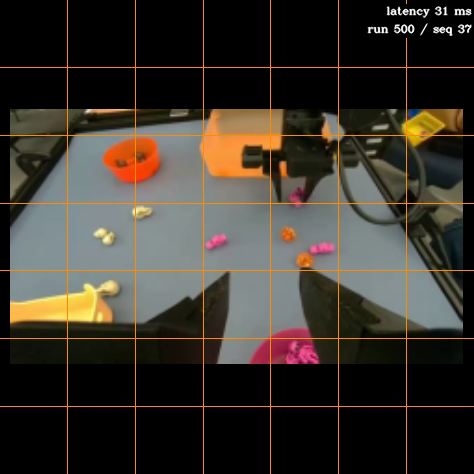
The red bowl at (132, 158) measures 11.3 cm across.
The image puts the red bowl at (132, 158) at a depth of 54.1 cm.
